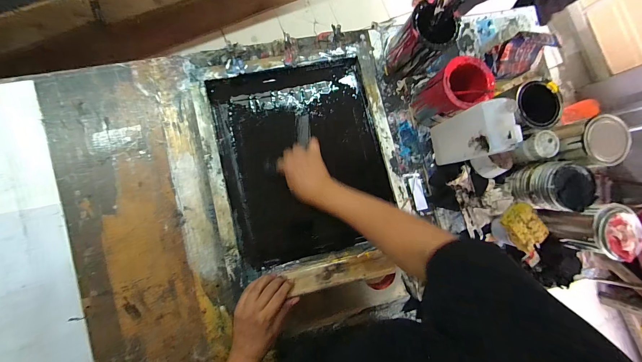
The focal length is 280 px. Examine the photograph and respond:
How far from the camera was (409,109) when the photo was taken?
0.705 meters

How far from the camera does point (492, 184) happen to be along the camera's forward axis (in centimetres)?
66.6

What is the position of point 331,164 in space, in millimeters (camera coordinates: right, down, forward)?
(25, -38, 658)

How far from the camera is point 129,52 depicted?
1.613 meters

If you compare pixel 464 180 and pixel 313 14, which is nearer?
pixel 464 180

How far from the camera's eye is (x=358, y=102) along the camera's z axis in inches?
26.56

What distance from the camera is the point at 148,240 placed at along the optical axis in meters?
0.615

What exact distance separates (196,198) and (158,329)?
11.39 inches

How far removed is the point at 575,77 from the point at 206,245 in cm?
258.4

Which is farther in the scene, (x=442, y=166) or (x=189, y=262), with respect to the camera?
(x=442, y=166)

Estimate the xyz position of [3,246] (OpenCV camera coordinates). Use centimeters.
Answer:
(-63.2, 13.1, 55.9)

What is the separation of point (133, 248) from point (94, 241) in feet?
0.262

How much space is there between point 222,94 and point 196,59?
11.0cm

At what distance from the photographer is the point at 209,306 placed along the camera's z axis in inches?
24.55

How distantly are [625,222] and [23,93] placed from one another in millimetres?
1306

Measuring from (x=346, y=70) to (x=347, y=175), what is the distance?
0.257 m

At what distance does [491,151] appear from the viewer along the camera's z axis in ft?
1.663

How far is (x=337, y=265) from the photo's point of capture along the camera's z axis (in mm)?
576

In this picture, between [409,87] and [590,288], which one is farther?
[590,288]

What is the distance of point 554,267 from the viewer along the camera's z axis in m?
0.708

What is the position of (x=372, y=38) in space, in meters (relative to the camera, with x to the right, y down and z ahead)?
(0.130, -0.360, 0.708)
